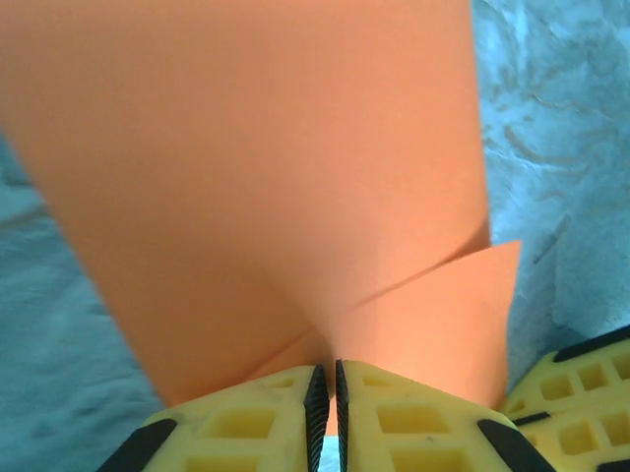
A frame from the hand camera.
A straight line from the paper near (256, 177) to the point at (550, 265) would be 11.7 centimetres long.
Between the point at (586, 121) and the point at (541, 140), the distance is 2.6 centimetres.
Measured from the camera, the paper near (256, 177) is 7.5 centimetres away.
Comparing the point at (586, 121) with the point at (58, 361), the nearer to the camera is the point at (58, 361).
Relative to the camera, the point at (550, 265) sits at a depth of 13.8 centimetres.
